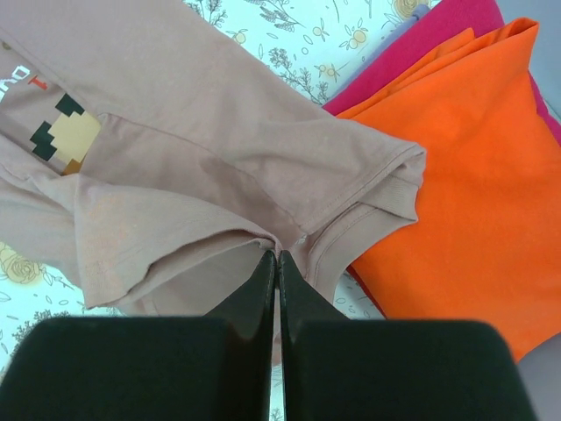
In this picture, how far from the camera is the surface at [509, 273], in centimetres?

24.3 cm

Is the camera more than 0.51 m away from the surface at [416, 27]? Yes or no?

no

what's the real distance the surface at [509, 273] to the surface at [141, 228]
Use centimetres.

24.9 cm

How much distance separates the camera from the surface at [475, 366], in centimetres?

3.1 cm

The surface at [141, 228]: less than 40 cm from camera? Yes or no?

yes

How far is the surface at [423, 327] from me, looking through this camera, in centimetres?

3.3 cm

